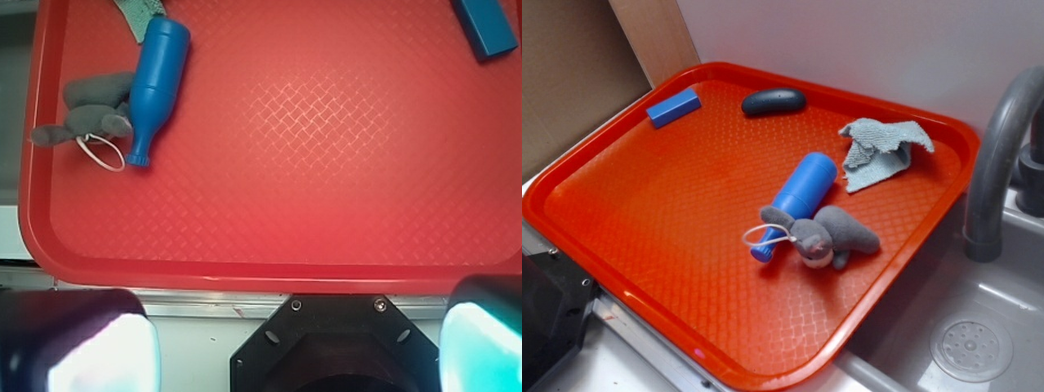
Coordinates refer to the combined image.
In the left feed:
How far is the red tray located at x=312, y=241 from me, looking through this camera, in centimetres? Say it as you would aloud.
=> thirty centimetres
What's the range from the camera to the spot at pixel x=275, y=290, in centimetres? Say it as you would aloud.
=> twenty-eight centimetres
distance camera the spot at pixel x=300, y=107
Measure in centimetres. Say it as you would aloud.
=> thirty centimetres
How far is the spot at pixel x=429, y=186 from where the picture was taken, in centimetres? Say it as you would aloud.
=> twenty-nine centimetres
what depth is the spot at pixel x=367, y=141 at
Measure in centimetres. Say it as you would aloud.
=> twenty-nine centimetres
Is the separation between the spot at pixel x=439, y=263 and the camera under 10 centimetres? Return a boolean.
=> false
